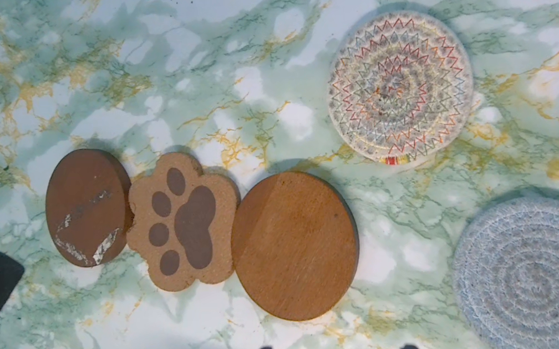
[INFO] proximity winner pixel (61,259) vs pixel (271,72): pixel (271,72)
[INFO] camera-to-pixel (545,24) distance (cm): 22.3
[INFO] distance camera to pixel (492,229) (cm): 23.4
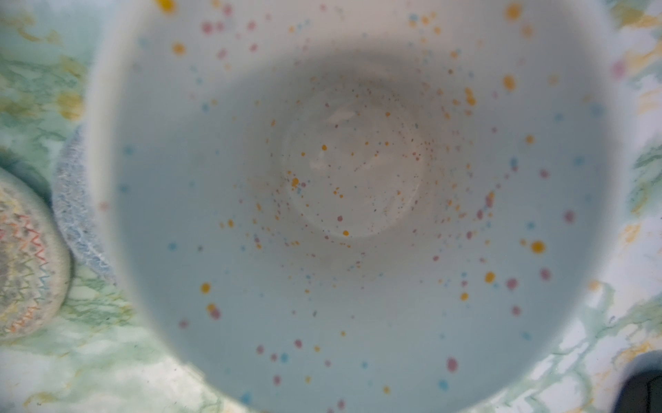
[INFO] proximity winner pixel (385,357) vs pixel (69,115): pixel (385,357)
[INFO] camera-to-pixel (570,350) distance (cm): 17.5
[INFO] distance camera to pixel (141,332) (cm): 14.6
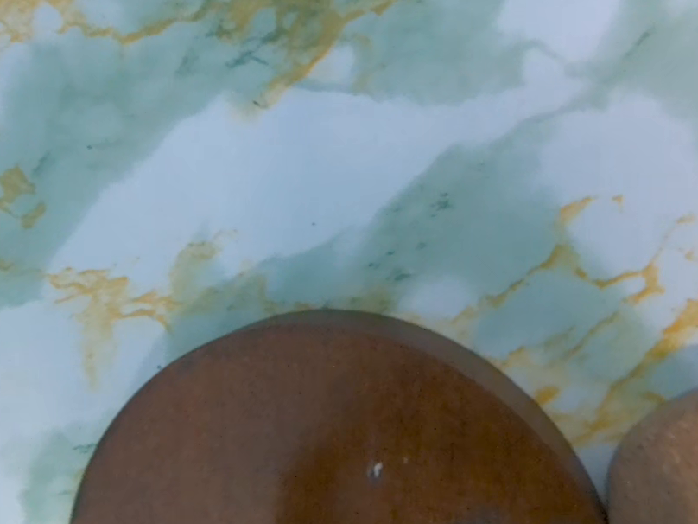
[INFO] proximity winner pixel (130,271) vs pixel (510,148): pixel (510,148)
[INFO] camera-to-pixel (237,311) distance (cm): 12.0
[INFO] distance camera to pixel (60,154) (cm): 13.0
